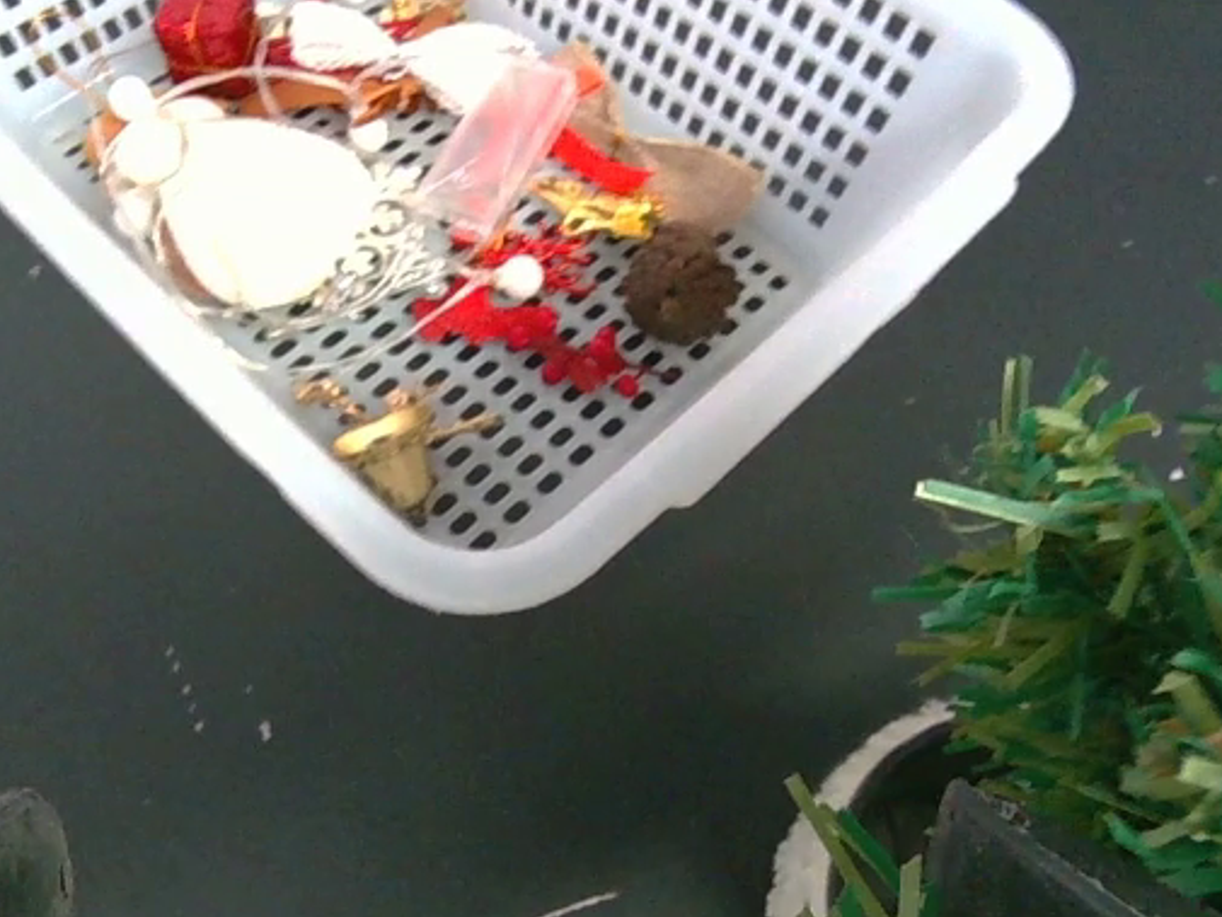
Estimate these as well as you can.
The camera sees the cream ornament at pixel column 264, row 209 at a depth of 13.3 inches.
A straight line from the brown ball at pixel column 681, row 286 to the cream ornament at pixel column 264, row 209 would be 5.9 inches long.
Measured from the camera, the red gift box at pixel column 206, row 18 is 14.2 inches away.
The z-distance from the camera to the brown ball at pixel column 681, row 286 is 12.7 inches.
